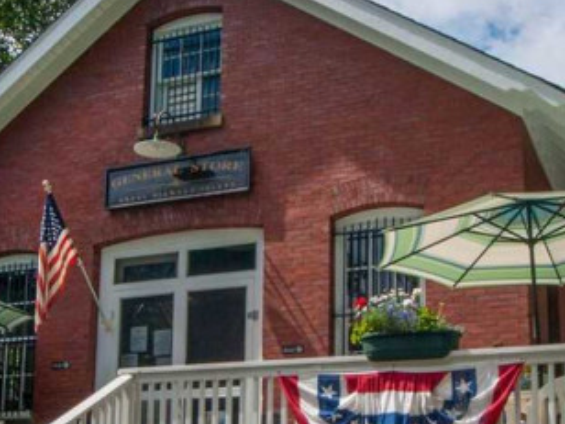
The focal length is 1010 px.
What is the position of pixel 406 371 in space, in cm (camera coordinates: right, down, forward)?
(96, 123, 775)

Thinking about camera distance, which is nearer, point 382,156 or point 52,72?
point 382,156

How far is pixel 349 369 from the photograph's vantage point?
8.05 metres

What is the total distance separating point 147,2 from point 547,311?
609cm

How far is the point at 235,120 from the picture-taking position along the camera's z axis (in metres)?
11.6

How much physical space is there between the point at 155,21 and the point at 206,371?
18.2 feet

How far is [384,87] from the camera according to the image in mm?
10938

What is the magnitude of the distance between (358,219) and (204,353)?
228 cm

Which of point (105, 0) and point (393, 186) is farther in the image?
point (105, 0)

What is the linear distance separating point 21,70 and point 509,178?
6129 millimetres

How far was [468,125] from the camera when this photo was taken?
10399mm

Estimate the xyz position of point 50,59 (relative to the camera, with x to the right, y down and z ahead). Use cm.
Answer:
(-286, -186, 1266)

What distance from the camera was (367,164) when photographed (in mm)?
10720

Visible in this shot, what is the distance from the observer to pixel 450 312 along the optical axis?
992 cm

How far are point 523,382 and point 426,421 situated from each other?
1323 millimetres

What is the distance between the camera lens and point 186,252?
11586 millimetres

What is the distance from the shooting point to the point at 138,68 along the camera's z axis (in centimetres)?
1251

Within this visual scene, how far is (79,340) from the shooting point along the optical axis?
11627mm

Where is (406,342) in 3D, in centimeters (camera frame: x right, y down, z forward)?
(96, 101, 778)

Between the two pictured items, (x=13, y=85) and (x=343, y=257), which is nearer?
(x=343, y=257)

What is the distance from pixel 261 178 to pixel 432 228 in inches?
125
